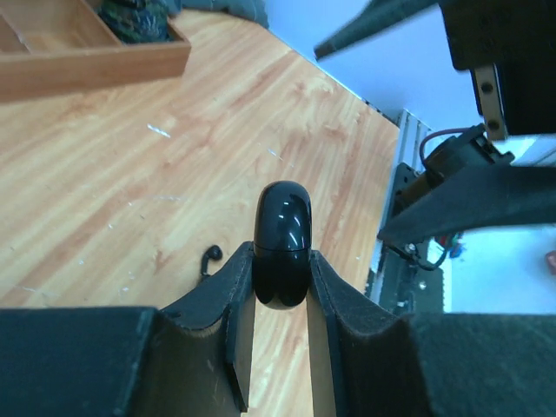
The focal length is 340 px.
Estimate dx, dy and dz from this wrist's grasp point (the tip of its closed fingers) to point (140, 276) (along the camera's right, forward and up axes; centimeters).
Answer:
(-11.9, 13.2, -3.6)

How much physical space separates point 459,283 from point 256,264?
1.505ft

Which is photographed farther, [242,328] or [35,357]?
[242,328]

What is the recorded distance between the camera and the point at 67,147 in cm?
31.3

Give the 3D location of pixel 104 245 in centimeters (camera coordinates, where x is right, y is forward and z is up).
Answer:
(-14.9, 28.1, -2.8)

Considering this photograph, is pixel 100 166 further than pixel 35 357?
Yes

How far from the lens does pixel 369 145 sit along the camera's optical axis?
1.910 ft

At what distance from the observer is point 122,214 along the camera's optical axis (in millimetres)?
304

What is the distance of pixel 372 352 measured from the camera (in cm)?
4.5

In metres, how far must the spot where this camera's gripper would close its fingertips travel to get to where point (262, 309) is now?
0.185

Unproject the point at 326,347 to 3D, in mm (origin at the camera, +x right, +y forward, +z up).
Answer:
(10, 76, -30)

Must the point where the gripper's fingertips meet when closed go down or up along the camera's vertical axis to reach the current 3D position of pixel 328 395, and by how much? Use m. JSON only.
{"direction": "down", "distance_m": 0.021}

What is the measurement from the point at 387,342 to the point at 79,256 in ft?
0.939

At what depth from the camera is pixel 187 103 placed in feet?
1.387

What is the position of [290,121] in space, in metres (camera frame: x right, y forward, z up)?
(0.011, 0.510, 0.136)

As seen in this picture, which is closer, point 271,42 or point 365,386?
point 365,386

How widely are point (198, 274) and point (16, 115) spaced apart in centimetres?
22.1

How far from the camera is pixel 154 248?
11.83 inches

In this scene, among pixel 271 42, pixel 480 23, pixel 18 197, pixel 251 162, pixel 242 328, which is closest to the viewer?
pixel 242 328

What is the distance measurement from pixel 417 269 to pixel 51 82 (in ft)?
1.533

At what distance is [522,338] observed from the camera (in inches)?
1.27

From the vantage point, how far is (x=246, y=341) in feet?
0.342

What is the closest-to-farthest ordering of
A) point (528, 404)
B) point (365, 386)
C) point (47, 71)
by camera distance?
point (528, 404)
point (365, 386)
point (47, 71)

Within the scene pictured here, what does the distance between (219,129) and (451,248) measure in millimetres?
386

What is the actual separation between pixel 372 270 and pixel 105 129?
339mm

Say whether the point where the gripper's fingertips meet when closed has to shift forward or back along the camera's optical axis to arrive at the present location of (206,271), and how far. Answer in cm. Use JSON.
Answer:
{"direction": "forward", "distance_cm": 15.9}

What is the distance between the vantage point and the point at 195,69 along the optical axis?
46.9 cm
